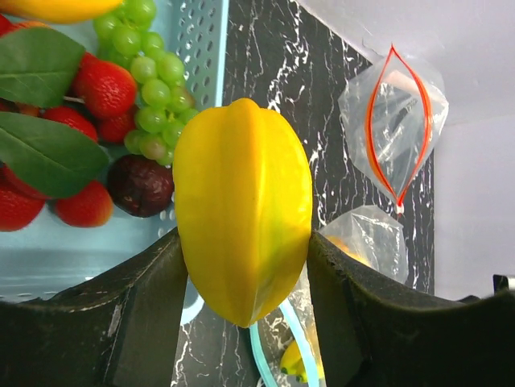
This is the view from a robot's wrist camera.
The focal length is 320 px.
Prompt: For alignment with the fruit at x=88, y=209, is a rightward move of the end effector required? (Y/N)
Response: N.

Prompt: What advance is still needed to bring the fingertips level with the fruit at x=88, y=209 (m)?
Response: About 0.048 metres.

